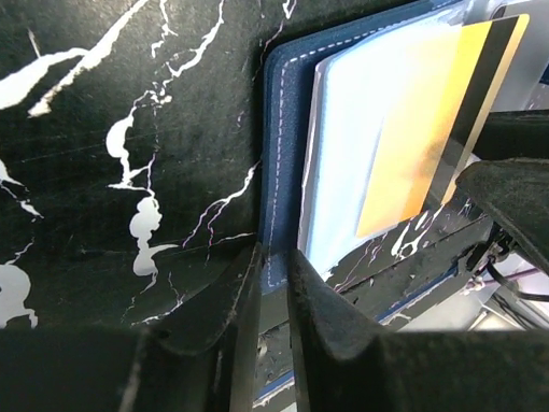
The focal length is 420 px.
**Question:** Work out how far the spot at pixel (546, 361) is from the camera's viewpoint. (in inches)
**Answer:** Around 1.3 inches.

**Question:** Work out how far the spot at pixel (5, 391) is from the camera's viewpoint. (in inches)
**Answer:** Around 1.2 inches.

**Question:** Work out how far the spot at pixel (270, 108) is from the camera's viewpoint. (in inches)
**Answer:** Around 4.1 inches.

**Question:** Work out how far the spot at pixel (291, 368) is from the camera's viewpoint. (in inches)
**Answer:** Around 10.5 inches.

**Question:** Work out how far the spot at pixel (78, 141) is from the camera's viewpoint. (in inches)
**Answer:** Around 3.3 inches.

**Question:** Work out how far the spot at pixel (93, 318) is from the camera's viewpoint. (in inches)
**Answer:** Around 4.7 inches.

